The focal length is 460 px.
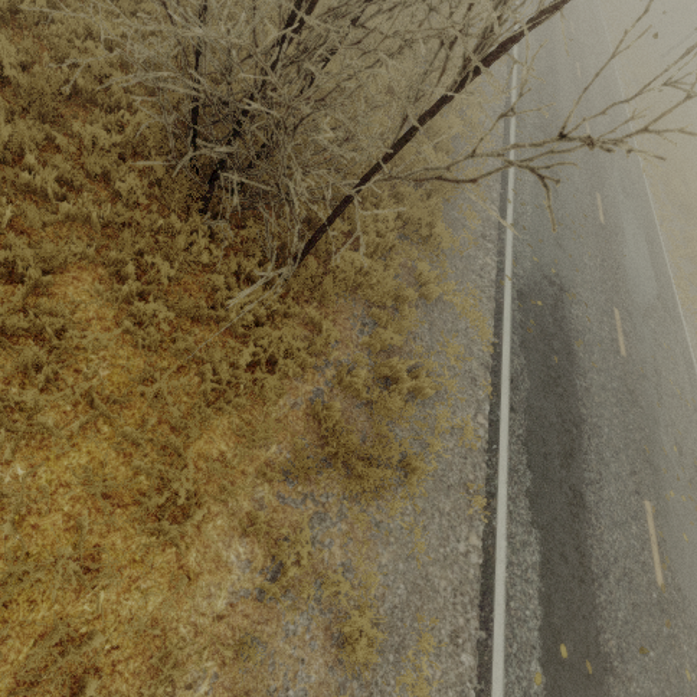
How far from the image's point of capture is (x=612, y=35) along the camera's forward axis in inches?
1145

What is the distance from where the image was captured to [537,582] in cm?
741

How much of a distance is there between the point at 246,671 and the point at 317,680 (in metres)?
0.84

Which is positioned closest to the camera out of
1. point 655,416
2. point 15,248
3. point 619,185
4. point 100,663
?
point 100,663

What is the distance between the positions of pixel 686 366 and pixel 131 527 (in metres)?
14.6

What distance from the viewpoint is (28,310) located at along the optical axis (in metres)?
4.99

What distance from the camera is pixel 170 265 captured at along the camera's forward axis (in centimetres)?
618

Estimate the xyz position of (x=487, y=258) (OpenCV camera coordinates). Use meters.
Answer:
(3.09, -2.08, 10.61)

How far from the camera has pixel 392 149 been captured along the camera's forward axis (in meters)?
4.95

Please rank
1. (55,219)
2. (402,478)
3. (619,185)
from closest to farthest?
(55,219)
(402,478)
(619,185)

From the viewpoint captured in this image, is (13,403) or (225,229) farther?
(225,229)

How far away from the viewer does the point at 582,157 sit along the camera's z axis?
1595cm

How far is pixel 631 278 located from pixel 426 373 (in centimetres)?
924

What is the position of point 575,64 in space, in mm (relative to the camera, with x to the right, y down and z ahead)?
(9993, -12722, 20549)

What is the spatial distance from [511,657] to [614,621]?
7.54 ft

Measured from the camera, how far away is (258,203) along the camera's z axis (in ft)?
20.0

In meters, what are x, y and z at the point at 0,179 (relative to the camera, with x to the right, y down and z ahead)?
(-4.24, -2.06, 5.11)

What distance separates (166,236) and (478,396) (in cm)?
594

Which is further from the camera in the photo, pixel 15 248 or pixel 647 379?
pixel 647 379

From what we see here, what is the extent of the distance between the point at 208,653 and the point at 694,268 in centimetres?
2055

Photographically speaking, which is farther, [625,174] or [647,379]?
[625,174]

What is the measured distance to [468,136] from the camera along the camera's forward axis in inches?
495
